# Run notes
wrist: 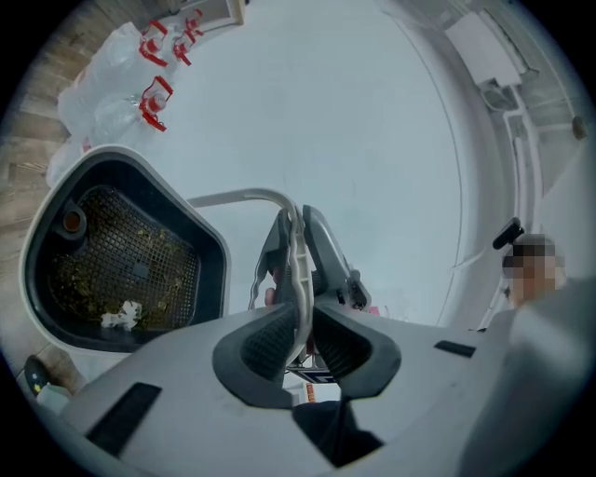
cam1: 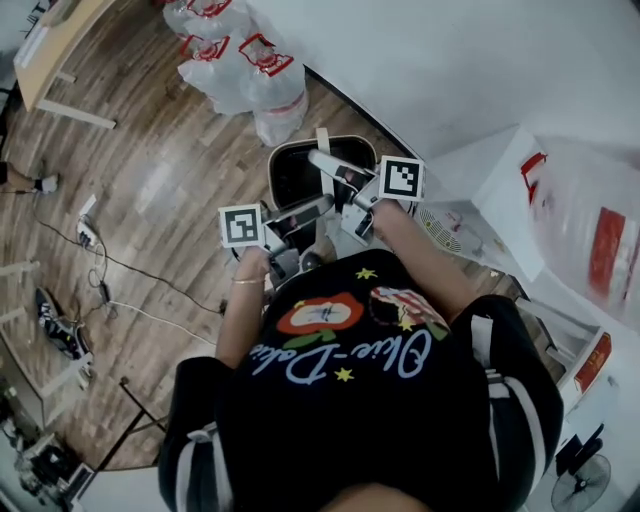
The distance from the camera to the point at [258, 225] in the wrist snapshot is 51.8 centimeters.
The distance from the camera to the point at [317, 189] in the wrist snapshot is 52.8 centimeters.
